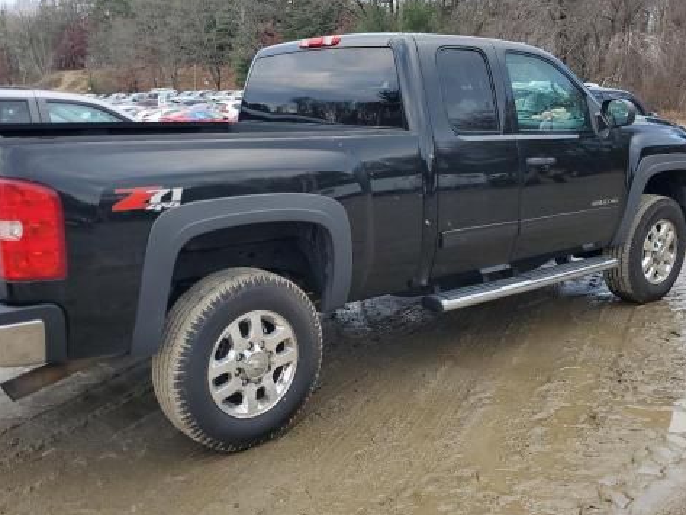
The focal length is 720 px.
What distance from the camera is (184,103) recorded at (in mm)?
38841

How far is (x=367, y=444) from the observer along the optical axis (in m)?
3.65

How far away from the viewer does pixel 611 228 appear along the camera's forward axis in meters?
5.37

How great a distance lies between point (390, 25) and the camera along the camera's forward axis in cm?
5026

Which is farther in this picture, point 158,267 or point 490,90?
point 490,90

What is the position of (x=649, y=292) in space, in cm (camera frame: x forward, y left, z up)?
(584, -240, -27)

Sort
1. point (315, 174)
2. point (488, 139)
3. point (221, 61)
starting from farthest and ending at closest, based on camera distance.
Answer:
point (221, 61)
point (488, 139)
point (315, 174)

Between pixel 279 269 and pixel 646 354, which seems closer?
pixel 279 269

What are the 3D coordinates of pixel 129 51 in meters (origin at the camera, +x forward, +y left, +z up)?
(76.74, 23.23, 22.46)

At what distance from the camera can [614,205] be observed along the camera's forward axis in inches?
208

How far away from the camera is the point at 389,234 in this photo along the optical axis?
390 centimetres

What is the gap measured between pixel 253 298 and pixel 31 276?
3.30 feet

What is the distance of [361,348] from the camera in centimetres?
501

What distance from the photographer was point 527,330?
5388 mm

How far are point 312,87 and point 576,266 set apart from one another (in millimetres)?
2182

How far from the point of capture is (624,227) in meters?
5.46

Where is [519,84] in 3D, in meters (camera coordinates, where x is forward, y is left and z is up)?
(4.72, -1.14, 1.12)

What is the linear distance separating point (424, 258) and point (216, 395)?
4.77ft

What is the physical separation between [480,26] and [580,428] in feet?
152

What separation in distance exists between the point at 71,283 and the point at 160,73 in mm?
78345

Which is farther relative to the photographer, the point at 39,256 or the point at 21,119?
the point at 21,119

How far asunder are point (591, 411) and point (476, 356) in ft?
3.12

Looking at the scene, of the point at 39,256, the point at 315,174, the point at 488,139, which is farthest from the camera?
the point at 488,139
